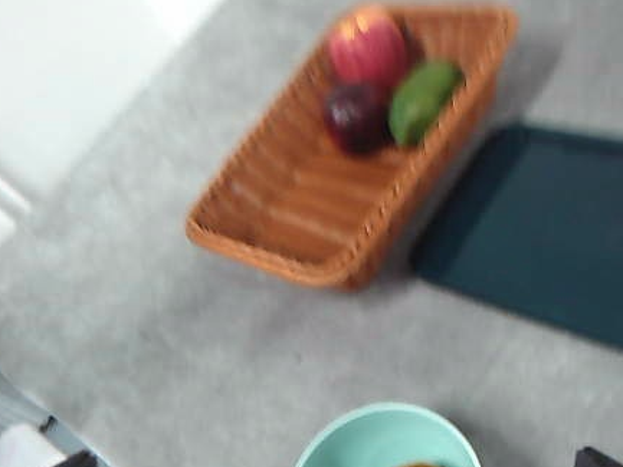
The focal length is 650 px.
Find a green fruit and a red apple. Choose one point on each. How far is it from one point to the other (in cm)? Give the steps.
Green fruit: at (417, 101), depth ≈ 51.5 cm
Red apple: at (367, 46), depth ≈ 55.9 cm
Difference in the image plane ≈ 7.2 cm
Depth difference = 55.9 - 51.5 = 4.4 cm
Distance = √(difference in the image plane² + depth difference²) = √(7.2² + 4.4²) = 8.4 cm
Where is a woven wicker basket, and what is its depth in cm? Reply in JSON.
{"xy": [312, 214], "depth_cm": 57.2}
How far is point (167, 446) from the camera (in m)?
0.518
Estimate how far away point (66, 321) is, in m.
0.657
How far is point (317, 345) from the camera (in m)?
0.507
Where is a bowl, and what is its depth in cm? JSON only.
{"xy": [383, 437], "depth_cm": 39.8}
